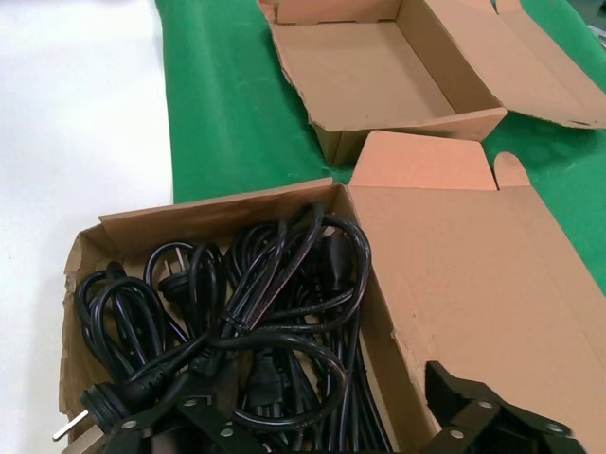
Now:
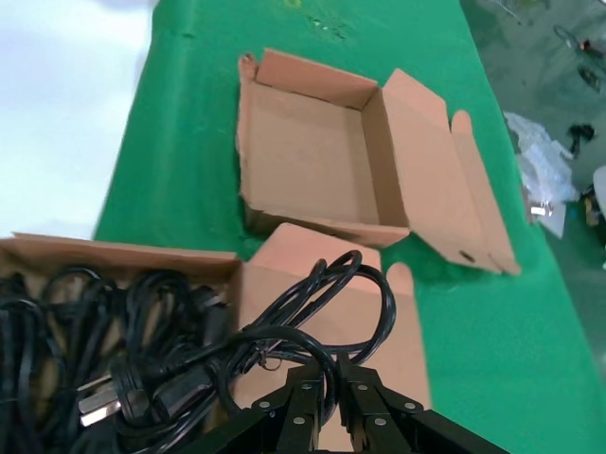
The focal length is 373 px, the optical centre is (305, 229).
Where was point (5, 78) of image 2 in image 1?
[38, 92]
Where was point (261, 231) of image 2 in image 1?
[344, 159]
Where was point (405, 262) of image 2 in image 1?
[509, 150]
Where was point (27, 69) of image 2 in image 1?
[55, 77]
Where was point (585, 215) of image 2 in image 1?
out of view
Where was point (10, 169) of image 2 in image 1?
[72, 172]
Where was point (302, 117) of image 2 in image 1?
[338, 43]
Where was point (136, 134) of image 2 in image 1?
[180, 105]
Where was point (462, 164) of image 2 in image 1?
[524, 40]
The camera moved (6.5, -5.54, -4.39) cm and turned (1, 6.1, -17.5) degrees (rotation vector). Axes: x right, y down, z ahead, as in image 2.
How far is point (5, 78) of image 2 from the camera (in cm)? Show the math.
Match in image 1: (38, 92)
Lens distortion: small
Without the rotation = (38, 92) rotated by (-1, -6.1, 17.5) degrees = (35, 3)
Shift in y = 3 - 78 = -75 px
Pixels from centre = 3 - 229 = -226 px
Depth = (focal length × move down - pixels from centre × move ahead) / shift = (373 × (-5.54) - (-226) × (-4.39)) / (-75) = (-2066.42 - 992.14) / (-75) = -3058.56 / (-75) = 40.8 cm
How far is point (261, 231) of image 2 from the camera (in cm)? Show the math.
Match in image 1: (344, 159)
Lens distortion: small
Without the rotation = (344, 159) rotated by (-1, -6.1, 17.5) degrees = (323, 175)
Shift in x = 323 - 261 = 62 px
Pixels from centre = 323 - 305 = 18 px
Depth = (focal length × move right - pixels from centre × move ahead) / shift = (373 × 6.5 - 18 × (-4.39)) / 62 = (2424.5 - (-79.02)) / 62 = 2503.52 / 62 = 40.4 cm
